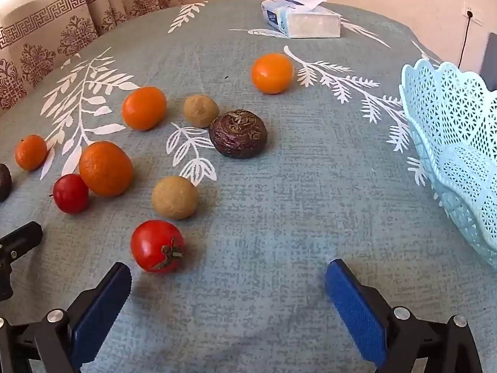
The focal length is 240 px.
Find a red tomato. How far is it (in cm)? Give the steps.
Location: (156, 240)
Opposite edges: (156, 220), (156, 272)
Apparent span = 272 - 220 = 52 px
Physical span ≈ 2.5 cm
Distance = focal length * physical span / apparent span = 240 * 2.5 / 52 = 11.5 cm
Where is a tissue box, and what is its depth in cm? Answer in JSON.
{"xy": [284, 13], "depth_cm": 26.2}
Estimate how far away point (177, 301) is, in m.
0.108
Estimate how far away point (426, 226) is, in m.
0.111
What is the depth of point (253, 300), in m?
0.104
